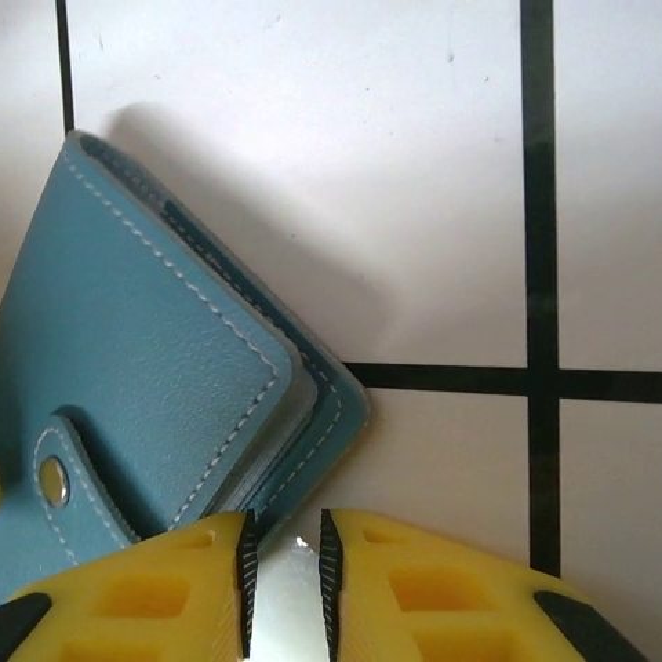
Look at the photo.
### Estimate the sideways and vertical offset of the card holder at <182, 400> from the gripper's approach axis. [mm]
17 mm to the left, 24 mm up

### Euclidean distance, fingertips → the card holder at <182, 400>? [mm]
30 mm

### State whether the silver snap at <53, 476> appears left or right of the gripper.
Left

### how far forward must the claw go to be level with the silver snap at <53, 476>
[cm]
1.3 cm

